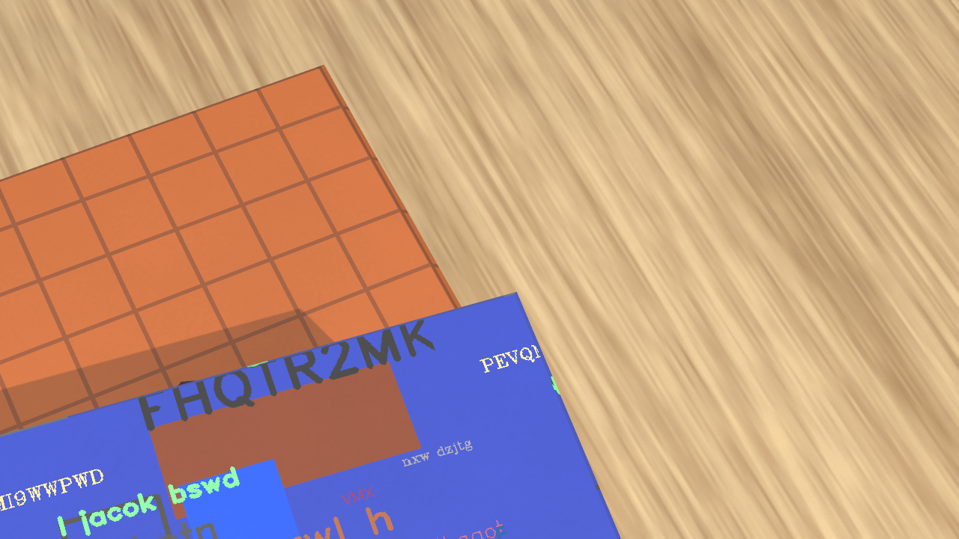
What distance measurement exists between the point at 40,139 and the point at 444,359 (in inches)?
37.53

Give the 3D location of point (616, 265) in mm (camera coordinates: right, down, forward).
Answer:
(82, -2, 1219)

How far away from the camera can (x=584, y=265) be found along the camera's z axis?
1.218 meters

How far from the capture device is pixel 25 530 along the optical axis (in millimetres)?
314

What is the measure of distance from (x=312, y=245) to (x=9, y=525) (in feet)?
0.453

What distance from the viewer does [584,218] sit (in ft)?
4.055

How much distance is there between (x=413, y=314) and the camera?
43.2 cm

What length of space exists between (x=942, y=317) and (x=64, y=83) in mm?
557

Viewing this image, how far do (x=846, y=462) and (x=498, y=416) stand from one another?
857mm

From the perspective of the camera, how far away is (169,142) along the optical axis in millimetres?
452

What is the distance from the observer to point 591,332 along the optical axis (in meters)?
1.193

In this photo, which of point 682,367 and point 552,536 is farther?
point 682,367

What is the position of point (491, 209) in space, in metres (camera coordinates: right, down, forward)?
(0.008, -0.037, 1.236)

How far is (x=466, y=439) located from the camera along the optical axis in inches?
12.87

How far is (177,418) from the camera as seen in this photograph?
326mm

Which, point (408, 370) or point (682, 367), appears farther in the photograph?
point (682, 367)

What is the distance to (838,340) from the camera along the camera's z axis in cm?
119.9

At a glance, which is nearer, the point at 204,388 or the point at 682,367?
the point at 204,388

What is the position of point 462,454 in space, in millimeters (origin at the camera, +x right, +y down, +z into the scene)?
(-3, 30, 325)

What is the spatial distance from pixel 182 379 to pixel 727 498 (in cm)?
75.4

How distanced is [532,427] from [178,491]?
5.7 centimetres
